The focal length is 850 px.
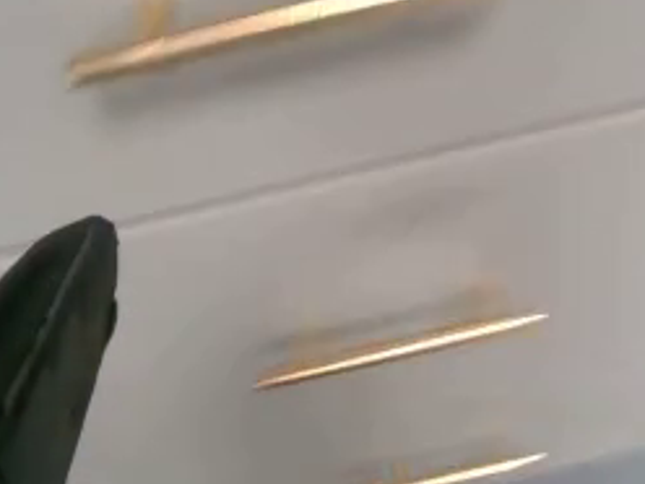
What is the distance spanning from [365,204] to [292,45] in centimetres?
9.7

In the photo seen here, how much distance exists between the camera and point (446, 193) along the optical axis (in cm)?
38.7

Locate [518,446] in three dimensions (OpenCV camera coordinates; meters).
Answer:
(0.149, 0.155, 0.631)

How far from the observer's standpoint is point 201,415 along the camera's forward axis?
52.3 cm

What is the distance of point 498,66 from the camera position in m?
0.330

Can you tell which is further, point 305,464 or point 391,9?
point 305,464

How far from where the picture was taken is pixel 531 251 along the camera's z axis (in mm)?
431

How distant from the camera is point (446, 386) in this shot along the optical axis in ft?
1.758

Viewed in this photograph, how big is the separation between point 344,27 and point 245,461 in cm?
36.8

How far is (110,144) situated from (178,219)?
0.173 feet

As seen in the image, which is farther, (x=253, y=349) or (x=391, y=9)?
(x=253, y=349)

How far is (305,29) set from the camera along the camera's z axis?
29.6 centimetres

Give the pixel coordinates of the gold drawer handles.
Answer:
[305, 11]

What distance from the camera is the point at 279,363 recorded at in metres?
0.485

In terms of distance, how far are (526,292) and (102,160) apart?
0.240m

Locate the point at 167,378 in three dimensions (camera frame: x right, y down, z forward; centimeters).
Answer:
(-8.6, 7.7, 48.0)

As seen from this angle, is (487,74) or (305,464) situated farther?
(305,464)

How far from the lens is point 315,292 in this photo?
435mm
